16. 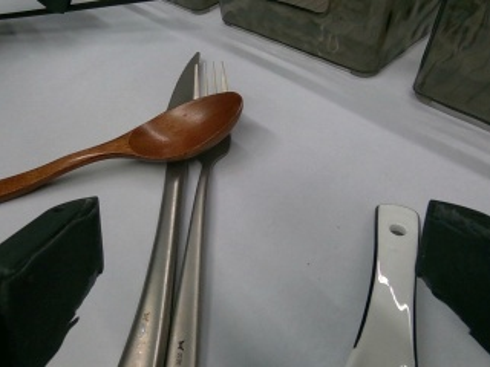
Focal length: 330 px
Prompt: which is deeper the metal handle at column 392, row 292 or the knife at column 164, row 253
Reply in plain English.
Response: Comparing how far the metal handle at column 392, row 292 and the knife at column 164, row 253 are from the camera, the farther is the knife.

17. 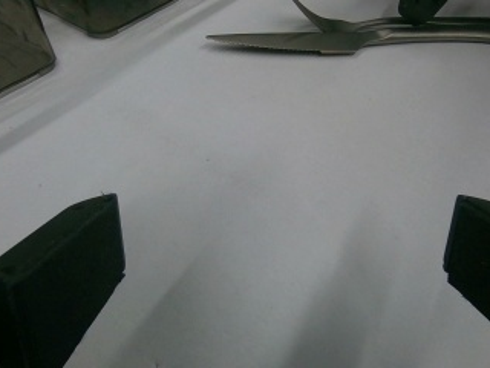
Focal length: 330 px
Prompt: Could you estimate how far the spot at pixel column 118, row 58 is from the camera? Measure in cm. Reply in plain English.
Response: Along the camera's viewing axis, the spot at pixel column 118, row 58 is 19.2 cm out.

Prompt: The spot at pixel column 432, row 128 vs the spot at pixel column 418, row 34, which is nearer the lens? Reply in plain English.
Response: Of the spot at pixel column 432, row 128 and the spot at pixel column 418, row 34, the one in front from the camera's view is the spot at pixel column 432, row 128.

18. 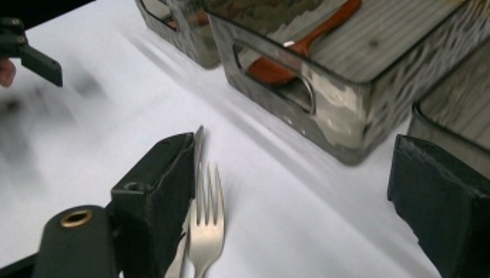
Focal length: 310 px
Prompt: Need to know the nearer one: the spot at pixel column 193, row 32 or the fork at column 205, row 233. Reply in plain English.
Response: Of the spot at pixel column 193, row 32 and the fork at column 205, row 233, the camera is closer to the fork at column 205, row 233.

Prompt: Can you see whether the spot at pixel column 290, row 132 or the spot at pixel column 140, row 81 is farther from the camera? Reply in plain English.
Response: Out of the spot at pixel column 290, row 132 and the spot at pixel column 140, row 81, the one further from the camera is the spot at pixel column 140, row 81.

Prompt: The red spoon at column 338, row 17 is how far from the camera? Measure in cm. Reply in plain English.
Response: The depth at the red spoon at column 338, row 17 is 31.9 cm.

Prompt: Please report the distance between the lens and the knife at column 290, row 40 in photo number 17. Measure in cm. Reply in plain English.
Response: In camera coordinates, the knife at column 290, row 40 in photo number 17 has a depth of 21.1 cm.

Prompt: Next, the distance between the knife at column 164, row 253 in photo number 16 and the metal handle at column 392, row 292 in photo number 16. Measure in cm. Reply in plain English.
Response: The segment joining the knife at column 164, row 253 in photo number 16 and the metal handle at column 392, row 292 in photo number 16 has a length of 9.1 cm.

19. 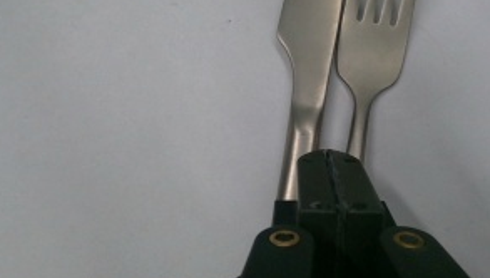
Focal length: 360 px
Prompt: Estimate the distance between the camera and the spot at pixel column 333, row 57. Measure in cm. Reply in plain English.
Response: The distance from the camera to the spot at pixel column 333, row 57 is 12.4 cm.

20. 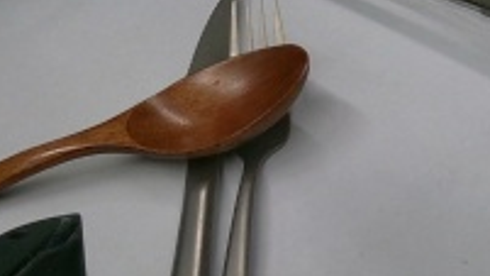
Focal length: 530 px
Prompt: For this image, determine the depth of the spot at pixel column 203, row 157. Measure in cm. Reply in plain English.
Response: The distance from the camera to the spot at pixel column 203, row 157 comes out to 18.2 cm.

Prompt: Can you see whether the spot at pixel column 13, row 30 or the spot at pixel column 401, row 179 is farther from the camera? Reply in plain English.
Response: Of the spot at pixel column 13, row 30 and the spot at pixel column 401, row 179, the one farther from the camera is the spot at pixel column 13, row 30.

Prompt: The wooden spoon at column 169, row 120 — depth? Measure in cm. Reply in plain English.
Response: Measured from the camera, the wooden spoon at column 169, row 120 is 17.8 cm away.

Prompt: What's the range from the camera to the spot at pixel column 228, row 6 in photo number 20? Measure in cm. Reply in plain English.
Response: Looking through the camera, the spot at pixel column 228, row 6 in photo number 20 is about 24.7 cm away.

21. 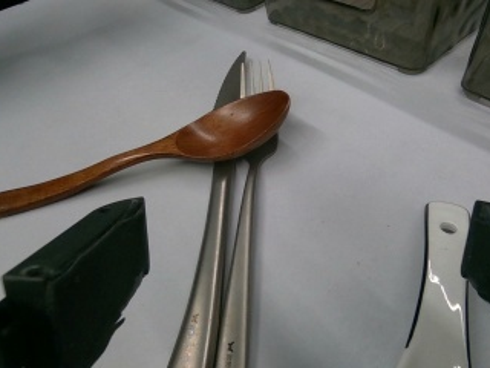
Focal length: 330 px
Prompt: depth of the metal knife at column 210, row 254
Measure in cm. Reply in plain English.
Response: The metal knife at column 210, row 254 appears at a camera distance of 14.7 cm.

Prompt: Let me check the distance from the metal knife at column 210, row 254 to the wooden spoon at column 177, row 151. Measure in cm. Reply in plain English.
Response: The Euclidean distance from the metal knife at column 210, row 254 to the wooden spoon at column 177, row 151 measures 6.0 cm.

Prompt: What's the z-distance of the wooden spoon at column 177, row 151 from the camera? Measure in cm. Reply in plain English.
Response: The estimated depth of the wooden spoon at column 177, row 151 from the camera is 17.8 cm.

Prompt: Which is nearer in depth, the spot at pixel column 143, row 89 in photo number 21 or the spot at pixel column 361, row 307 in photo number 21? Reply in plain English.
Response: Of the spot at pixel column 143, row 89 in photo number 21 and the spot at pixel column 361, row 307 in photo number 21, nearest the camera position is the spot at pixel column 361, row 307 in photo number 21.

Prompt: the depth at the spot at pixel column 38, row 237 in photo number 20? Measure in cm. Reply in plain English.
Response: The depth of the spot at pixel column 38, row 237 in photo number 20 is 7.3 cm.

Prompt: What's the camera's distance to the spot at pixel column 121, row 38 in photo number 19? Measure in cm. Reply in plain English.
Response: From the look of it, the spot at pixel column 121, row 38 in photo number 19 is 14.1 cm from the camera.

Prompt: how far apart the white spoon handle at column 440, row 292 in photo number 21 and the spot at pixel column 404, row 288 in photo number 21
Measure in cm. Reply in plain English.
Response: A string stretched from the white spoon handle at column 440, row 292 in photo number 21 to the spot at pixel column 404, row 288 in photo number 21 would measure 1.7 cm.

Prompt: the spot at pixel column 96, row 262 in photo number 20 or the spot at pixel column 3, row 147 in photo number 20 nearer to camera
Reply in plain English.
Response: Of the spot at pixel column 96, row 262 in photo number 20 and the spot at pixel column 3, row 147 in photo number 20, nearest the camera position is the spot at pixel column 96, row 262 in photo number 20.

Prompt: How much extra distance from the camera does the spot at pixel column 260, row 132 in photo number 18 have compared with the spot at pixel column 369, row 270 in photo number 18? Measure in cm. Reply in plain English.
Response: Subtracting the depth of the spot at pixel column 369, row 270 in photo number 18 from that of the spot at pixel column 260, row 132 in photo number 18 gives 8.0 cm.

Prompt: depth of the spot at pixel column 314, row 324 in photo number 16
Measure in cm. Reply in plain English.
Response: The depth of the spot at pixel column 314, row 324 in photo number 16 is 12.4 cm.

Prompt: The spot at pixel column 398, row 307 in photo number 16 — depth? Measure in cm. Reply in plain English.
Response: The camera sees the spot at pixel column 398, row 307 in photo number 16 at a depth of 11.3 cm.

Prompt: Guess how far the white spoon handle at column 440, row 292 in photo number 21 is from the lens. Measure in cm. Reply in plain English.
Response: The distance from the camera to the white spoon handle at column 440, row 292 in photo number 21 comes out to 10.6 cm.

